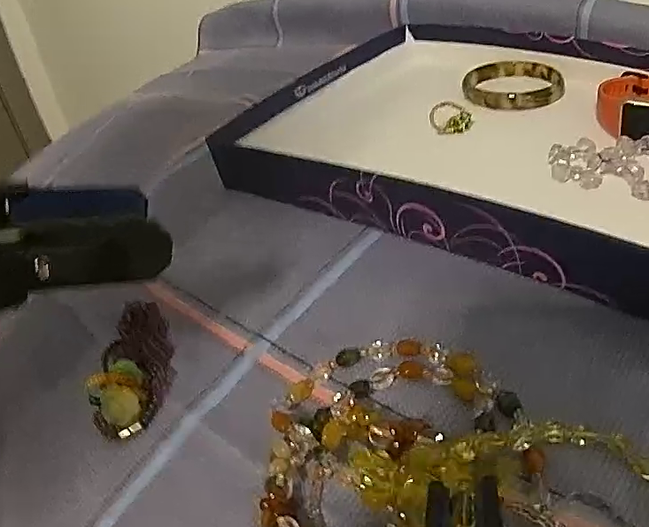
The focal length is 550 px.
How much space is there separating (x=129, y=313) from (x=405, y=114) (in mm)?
190

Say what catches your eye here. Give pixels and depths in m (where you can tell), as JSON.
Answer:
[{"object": "clear bead bracelet", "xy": [623, 164]}, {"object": "small green ring", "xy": [452, 116]}, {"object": "dark blue tray", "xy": [544, 264], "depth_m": 0.179}, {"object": "purple bead necklace", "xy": [131, 379]}, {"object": "green bangle", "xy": [513, 87]}]

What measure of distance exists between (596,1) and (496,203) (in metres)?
0.269

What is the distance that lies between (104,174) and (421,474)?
33.8 cm

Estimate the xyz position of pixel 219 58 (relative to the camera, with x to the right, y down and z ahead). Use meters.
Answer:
(-0.118, -0.215, 0.536)

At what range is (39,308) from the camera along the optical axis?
0.901 feet

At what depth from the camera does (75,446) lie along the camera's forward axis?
0.626 ft

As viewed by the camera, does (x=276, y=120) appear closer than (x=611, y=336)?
No

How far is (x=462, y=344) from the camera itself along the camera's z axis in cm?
17.5

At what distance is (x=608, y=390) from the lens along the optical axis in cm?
14.4

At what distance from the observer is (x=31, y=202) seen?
204 millimetres

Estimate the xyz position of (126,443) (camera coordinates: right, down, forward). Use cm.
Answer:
(-7.6, 6.2, 18.5)

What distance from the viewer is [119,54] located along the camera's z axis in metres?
0.928

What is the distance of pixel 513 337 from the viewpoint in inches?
6.72

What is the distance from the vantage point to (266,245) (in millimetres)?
251

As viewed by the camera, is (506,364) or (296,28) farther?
(296,28)

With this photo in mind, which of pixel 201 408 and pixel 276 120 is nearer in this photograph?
pixel 201 408

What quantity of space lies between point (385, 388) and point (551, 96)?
0.689ft
